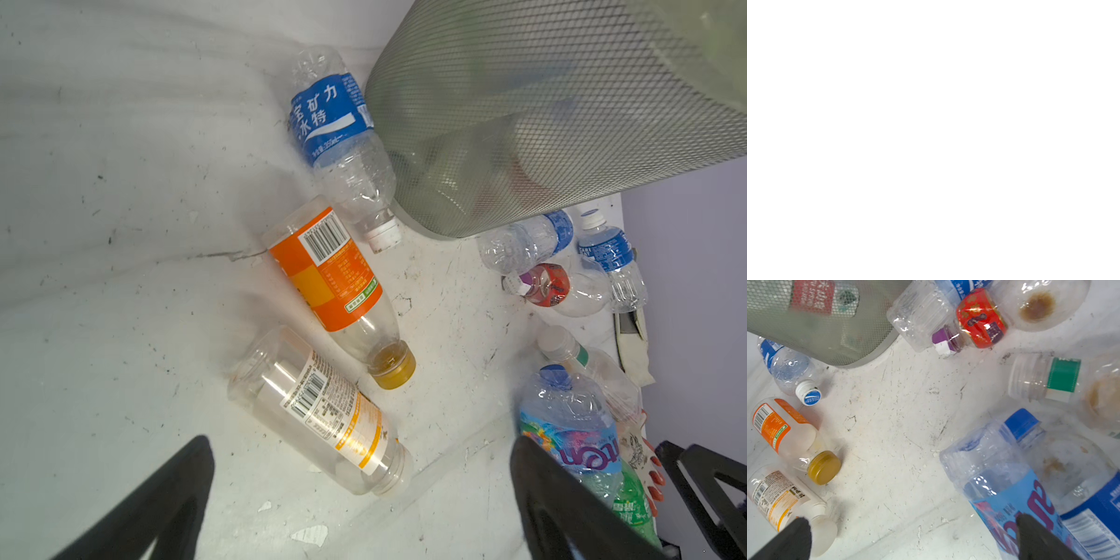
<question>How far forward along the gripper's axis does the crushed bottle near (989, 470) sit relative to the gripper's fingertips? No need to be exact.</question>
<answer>approx. 4 cm</answer>
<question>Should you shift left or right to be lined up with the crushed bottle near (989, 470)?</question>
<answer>right</answer>
